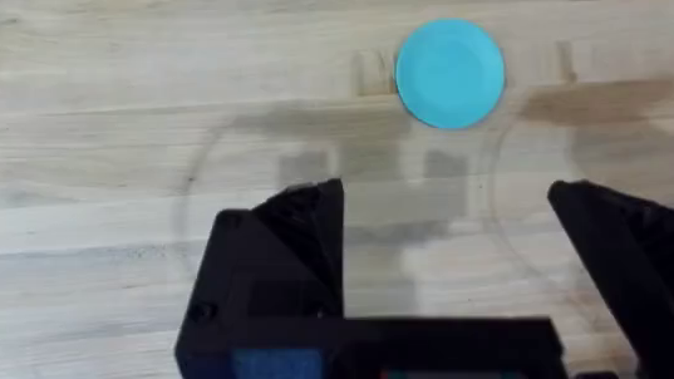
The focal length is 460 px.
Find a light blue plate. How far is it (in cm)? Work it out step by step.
Pixel: (449, 67)
Endpoints: (449, 19), (449, 128)
Size in the image = 128 - 19 = 109 px
True size: about 11.4 cm
Distance from the camera = focal length * true size / size in the image = 460 * 11.4 / 109 = 48.1 cm
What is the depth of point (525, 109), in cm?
49.0
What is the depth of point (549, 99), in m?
0.491
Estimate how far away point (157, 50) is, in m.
0.465
